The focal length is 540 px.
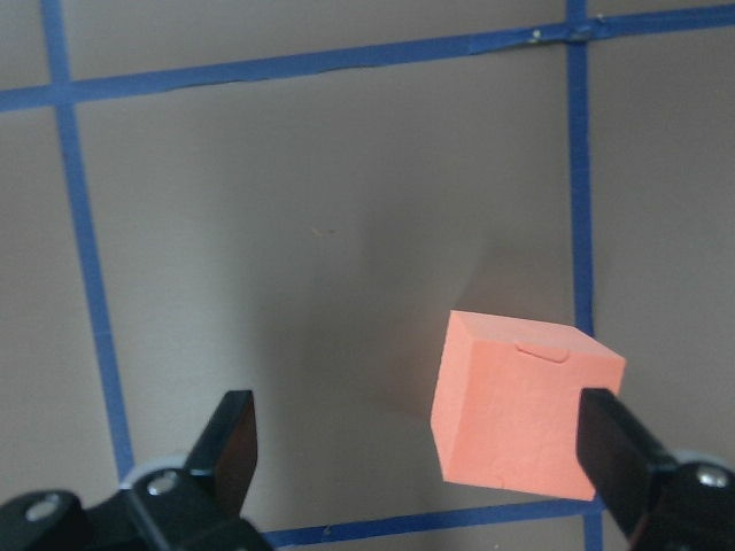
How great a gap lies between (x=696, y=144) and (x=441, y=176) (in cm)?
12.4

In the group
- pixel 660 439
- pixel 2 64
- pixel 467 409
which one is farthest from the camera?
pixel 660 439

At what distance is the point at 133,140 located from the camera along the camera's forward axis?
0.843 feet

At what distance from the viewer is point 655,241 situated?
264mm

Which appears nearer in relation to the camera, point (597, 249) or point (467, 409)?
point (467, 409)

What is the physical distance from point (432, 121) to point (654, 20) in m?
0.113

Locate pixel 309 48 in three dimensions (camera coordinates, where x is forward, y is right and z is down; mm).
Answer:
(252, -32, -105)

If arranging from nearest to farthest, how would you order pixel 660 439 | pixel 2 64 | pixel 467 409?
1. pixel 467 409
2. pixel 2 64
3. pixel 660 439

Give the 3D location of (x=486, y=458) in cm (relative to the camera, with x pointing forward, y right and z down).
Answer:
(21.5, 4.4, 7.4)

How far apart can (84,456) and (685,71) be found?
0.355 metres

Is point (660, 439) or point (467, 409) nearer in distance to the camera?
point (467, 409)

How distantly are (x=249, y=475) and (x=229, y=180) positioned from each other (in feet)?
0.525

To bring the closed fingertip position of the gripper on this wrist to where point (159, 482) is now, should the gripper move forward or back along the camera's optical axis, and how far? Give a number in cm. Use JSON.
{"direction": "back", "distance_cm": 6.1}

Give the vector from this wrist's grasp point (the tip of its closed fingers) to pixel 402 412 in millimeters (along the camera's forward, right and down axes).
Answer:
(117, 2, 33)

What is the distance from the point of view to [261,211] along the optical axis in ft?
0.859

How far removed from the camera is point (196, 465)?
0.109 metres

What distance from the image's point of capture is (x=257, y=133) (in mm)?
257

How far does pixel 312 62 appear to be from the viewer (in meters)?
0.252

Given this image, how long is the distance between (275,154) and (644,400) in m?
0.223

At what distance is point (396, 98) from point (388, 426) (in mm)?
163

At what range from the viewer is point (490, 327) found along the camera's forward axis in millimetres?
234

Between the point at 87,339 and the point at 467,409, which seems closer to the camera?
the point at 467,409

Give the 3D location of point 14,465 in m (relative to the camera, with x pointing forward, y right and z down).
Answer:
(0.279, -0.189, 0.100)

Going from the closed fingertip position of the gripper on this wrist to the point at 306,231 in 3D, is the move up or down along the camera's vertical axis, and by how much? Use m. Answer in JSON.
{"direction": "up", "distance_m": 0.059}

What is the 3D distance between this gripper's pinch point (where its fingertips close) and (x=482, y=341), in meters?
0.060

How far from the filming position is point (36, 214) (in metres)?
0.262

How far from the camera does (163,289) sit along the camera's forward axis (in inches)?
10.51
